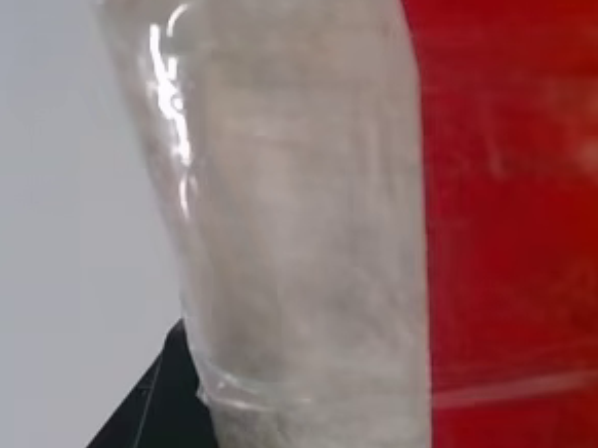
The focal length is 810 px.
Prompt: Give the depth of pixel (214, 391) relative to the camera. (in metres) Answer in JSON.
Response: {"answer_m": 0.066}

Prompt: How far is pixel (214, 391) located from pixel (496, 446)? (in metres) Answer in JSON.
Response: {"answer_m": 0.023}

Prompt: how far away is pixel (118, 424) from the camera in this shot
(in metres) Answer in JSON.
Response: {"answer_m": 0.068}

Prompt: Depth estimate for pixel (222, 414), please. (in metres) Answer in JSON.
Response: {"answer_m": 0.066}

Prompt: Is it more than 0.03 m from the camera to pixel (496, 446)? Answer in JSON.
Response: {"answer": true}

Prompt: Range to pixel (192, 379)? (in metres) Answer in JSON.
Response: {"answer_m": 0.071}

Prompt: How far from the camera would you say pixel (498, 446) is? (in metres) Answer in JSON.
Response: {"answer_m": 0.060}

